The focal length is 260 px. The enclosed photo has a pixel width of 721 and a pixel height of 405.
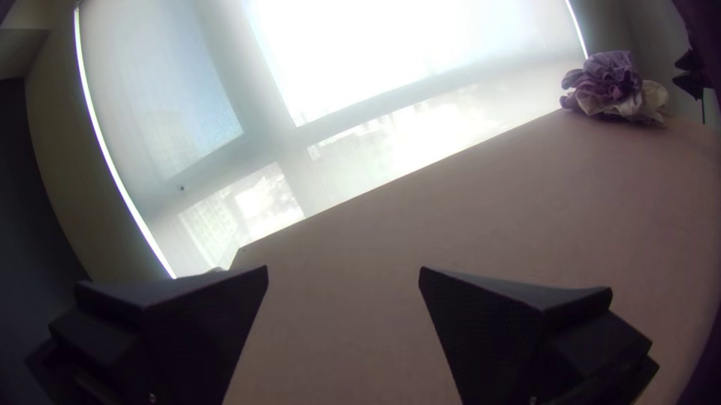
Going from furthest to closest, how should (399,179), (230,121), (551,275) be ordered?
(230,121), (399,179), (551,275)

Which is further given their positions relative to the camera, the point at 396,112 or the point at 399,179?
the point at 396,112

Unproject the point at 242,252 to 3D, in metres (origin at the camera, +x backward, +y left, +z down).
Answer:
(-0.496, 0.202, 0.091)

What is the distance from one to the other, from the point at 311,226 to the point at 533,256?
37.5cm

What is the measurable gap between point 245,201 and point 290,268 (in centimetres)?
39.4

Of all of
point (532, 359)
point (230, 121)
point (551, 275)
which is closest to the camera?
point (532, 359)

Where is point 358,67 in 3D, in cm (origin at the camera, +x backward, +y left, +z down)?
(-60.2, -4.2, -36.5)

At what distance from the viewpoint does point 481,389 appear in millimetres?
57

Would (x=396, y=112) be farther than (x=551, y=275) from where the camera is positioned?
Yes

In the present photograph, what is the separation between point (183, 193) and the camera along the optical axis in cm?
66.9

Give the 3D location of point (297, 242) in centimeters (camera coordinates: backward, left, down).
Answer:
(-44.3, 7.9, 6.1)

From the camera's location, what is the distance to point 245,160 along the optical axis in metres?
0.659

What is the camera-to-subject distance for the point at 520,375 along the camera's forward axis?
0.042 metres

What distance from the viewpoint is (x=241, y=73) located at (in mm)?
576

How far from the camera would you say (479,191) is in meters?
0.354

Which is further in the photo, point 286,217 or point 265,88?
point 286,217

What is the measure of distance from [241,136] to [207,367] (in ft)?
2.178

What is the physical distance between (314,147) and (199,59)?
16.47 inches

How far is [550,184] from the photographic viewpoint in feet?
0.922

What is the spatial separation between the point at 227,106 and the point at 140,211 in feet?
1.519

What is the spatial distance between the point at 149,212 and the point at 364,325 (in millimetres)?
792

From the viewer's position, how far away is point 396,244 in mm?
330

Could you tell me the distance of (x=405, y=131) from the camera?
0.672 metres
